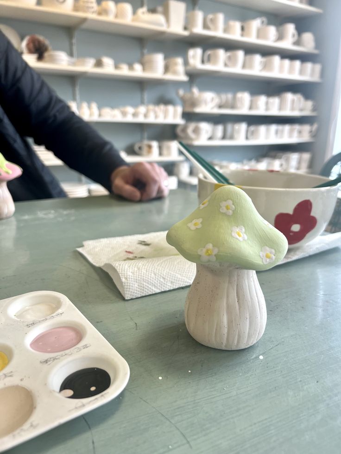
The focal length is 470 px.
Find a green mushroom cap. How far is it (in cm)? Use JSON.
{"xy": [228, 233], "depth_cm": 32.1}
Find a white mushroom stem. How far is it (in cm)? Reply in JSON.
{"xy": [225, 307], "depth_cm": 33.6}
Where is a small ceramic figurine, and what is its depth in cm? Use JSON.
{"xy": [226, 267], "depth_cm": 32.8}
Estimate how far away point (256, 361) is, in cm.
33.2
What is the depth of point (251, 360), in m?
0.333
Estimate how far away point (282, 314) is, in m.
0.381
